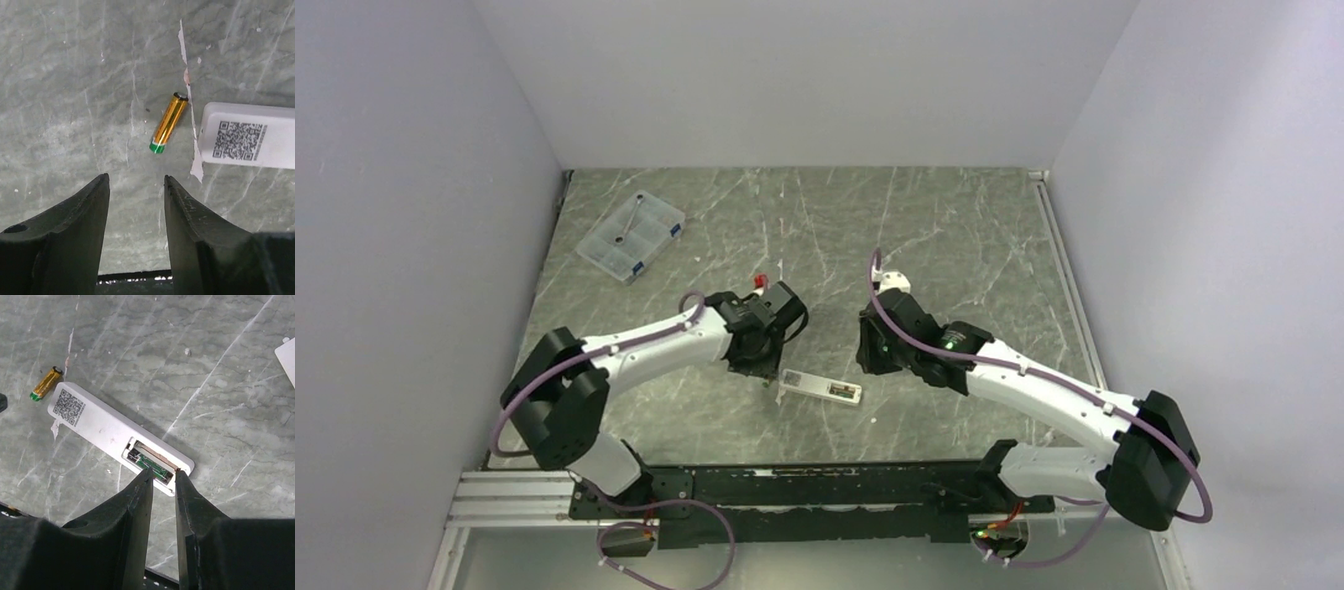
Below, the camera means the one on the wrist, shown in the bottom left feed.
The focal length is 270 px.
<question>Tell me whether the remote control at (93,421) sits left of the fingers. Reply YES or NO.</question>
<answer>YES</answer>
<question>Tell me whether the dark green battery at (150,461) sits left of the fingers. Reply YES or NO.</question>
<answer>YES</answer>
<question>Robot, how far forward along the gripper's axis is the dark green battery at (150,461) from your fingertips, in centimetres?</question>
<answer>5.9 centimetres from the fingertips.</answer>
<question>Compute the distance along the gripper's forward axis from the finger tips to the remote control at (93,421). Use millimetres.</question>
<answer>Approx. 90 millimetres.</answer>
